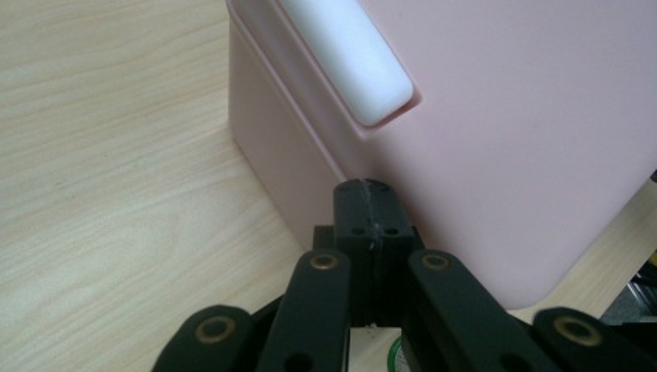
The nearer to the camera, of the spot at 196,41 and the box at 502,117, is the box at 502,117.
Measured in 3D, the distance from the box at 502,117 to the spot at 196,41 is 22.0 cm.
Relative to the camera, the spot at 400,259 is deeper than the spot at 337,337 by 2.6 cm.
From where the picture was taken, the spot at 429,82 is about 9.7 cm away.
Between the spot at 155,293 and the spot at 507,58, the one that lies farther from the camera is the spot at 155,293.
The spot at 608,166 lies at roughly 11.5 cm from the camera.
